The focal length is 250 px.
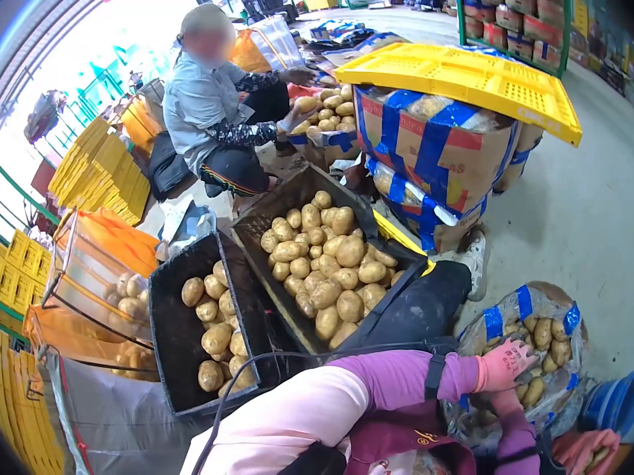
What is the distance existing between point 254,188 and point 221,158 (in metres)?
0.16

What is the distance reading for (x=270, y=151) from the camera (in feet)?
4.54

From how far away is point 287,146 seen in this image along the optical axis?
1312 millimetres

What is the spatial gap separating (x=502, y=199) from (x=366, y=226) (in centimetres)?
66.1

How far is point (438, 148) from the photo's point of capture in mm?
439

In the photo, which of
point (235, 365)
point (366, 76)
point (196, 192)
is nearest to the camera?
point (366, 76)

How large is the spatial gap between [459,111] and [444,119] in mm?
44

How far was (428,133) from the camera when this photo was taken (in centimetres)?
42.0

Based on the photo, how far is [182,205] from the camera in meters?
1.00

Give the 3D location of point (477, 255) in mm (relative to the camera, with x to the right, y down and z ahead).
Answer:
(522, 56, 671)

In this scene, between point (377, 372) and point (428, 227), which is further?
point (428, 227)

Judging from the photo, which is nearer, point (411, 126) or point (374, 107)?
point (411, 126)

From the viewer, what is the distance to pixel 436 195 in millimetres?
572

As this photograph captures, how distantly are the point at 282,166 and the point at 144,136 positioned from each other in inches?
56.30

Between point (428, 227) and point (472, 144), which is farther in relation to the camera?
point (428, 227)

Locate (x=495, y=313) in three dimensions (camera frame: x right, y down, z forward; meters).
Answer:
(0.418, 0.176, 0.438)

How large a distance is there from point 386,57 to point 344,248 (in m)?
0.61

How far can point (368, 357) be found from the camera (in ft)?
1.14

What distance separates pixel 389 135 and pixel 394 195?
8.36 inches

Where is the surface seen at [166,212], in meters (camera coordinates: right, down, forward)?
(-0.719, -0.120, 1.006)

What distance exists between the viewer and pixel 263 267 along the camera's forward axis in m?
0.84

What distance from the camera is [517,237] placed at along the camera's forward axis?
0.74 metres

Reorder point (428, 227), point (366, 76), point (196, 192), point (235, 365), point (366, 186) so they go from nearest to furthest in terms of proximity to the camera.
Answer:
point (366, 76), point (235, 365), point (428, 227), point (366, 186), point (196, 192)
